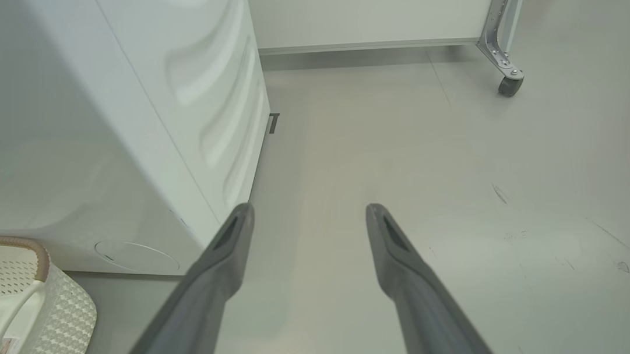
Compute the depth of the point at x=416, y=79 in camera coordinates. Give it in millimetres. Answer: Around 855 mm.
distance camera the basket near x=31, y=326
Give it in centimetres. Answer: I'd say 27.4 cm.
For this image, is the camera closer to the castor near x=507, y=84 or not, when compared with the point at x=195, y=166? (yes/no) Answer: No
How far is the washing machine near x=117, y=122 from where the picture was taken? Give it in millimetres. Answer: Somewhere near 222 mm.
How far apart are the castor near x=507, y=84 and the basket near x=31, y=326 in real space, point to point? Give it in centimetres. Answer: Straight line: 99.5 cm.
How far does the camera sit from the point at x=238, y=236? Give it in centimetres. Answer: It's 9.3 cm away.
